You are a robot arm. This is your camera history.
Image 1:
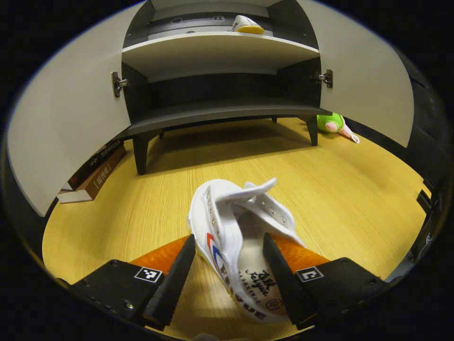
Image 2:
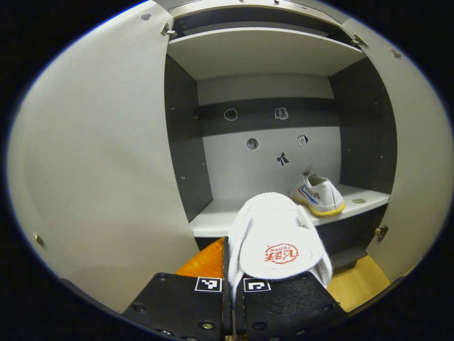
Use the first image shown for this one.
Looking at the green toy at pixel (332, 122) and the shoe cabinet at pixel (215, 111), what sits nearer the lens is the shoe cabinet.
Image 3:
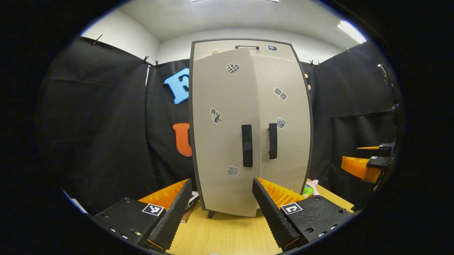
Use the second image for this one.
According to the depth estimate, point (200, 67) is 12.3 inches from the camera.
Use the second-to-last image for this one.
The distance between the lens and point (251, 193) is 18.1 inches.
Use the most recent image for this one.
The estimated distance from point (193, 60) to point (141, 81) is 27.2 inches.
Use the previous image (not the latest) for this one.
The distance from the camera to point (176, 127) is 10.7 inches.
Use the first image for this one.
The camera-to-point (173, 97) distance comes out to 16.3 inches.
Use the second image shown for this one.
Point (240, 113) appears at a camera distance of 15.9 inches.
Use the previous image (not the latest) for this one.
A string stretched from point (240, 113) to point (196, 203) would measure 11.7 inches.
